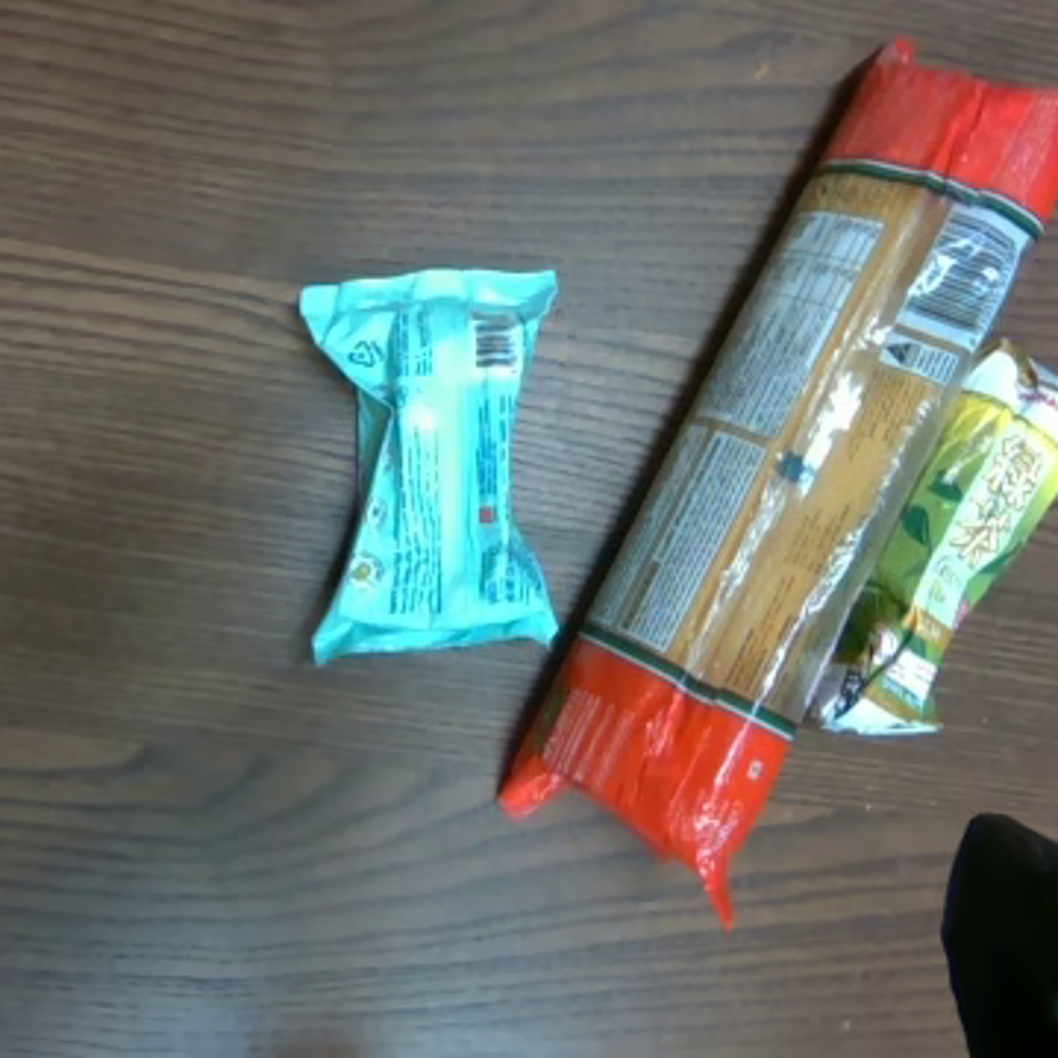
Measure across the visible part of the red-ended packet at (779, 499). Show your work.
Physical size ≈ 26.6 cm
Opposite edges: (630, 824), (973, 77)
Size in the image = √((973 - 630)² + (824 - 77)²) = 822 px
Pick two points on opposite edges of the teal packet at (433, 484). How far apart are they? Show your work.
Physical size ≈ 12.4 cm
Opposite edges: (426, 271), (439, 647)
Size in the image = √((439 - 426)² + (647 - 271)²) = 376 px
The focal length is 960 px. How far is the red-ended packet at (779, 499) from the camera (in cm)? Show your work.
Depth = focal length × physical size / size in the image = 960 × 26.6 / 822 = 31.1 cm
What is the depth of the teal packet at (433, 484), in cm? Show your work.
Depth = focal length × physical size / size in the image = 960 × 12.4 / 376 = 31.7 cm
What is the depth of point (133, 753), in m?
0.33
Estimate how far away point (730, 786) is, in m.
0.29
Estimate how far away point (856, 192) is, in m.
0.32
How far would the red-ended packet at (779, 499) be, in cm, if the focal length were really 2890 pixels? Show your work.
Depth = focal length × physical size / size in the image = 2890 × 26.6 / 822 = 93.5 cm
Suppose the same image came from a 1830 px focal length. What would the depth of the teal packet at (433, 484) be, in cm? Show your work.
Depth = focal length × physical size / size in the image = 1830 × 12.4 / 376 = 60.4 cm
